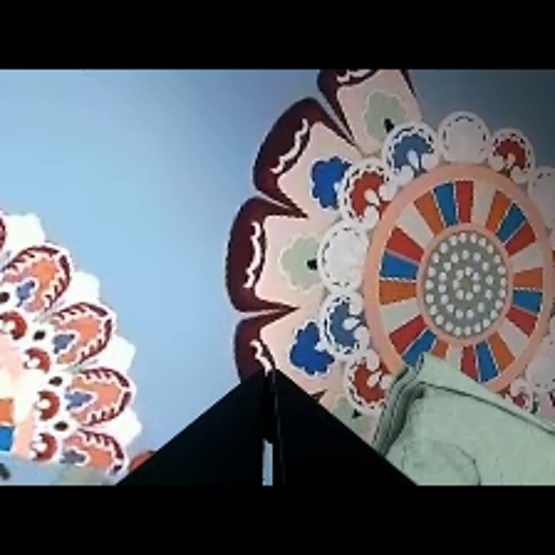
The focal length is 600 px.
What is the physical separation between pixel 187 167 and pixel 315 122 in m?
0.115

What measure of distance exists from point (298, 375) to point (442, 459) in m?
0.150

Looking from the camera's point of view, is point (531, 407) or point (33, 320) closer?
point (33, 320)

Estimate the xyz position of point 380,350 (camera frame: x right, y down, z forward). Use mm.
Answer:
(103, 54, 508)

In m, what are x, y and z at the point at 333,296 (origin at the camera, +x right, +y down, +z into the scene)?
(0.061, 0.007, 0.491)

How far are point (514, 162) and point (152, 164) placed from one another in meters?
0.340

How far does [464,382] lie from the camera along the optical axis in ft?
1.751

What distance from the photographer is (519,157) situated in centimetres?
55.8

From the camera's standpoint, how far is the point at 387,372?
1.679 feet

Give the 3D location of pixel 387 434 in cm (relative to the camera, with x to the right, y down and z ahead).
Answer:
(11.1, 12.7, 51.5)

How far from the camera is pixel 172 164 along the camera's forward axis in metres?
0.440

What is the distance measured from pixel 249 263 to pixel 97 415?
0.158 m

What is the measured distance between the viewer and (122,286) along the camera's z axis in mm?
429

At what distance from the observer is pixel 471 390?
53.7cm

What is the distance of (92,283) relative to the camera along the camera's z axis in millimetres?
422

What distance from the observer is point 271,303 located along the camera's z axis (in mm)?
472

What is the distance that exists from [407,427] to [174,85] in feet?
1.102

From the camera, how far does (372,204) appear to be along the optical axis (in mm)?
501

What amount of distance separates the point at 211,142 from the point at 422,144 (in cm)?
19.1
